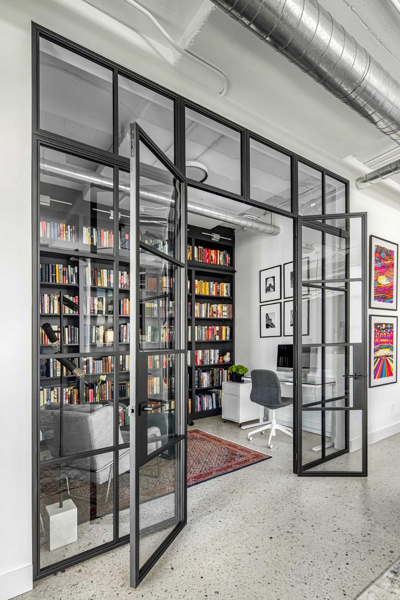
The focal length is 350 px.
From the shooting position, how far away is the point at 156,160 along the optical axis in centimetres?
217

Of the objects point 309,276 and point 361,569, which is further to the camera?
point 309,276

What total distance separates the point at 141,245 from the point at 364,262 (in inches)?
96.2

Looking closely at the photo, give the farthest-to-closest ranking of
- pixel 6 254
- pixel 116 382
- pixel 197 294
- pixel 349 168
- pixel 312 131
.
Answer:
1. pixel 197 294
2. pixel 349 168
3. pixel 312 131
4. pixel 116 382
5. pixel 6 254

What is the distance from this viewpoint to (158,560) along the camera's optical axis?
207cm

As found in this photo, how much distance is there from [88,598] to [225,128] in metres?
3.19

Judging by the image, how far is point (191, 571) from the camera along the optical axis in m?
1.97

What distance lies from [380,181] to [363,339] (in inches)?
76.3

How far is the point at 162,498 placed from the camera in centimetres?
220

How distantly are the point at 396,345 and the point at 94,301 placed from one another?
418cm

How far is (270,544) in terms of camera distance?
87.6 inches

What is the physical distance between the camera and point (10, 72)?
1.86 metres

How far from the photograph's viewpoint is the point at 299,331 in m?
3.42

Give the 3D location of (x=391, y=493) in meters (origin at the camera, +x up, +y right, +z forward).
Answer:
(-1.63, 1.61, 2.97)

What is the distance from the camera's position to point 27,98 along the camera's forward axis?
6.23 feet

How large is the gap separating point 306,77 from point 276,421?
387 cm

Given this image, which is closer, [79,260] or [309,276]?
[79,260]

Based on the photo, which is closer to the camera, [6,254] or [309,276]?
[6,254]

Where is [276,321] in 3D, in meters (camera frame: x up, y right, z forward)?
(-0.32, 1.16, 5.39)

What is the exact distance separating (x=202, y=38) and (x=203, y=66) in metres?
0.26

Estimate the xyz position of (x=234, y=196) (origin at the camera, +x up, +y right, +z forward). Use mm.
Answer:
(837, 276, 2842)

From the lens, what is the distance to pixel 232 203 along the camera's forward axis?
4.85 meters

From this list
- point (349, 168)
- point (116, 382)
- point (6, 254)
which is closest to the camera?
point (6, 254)
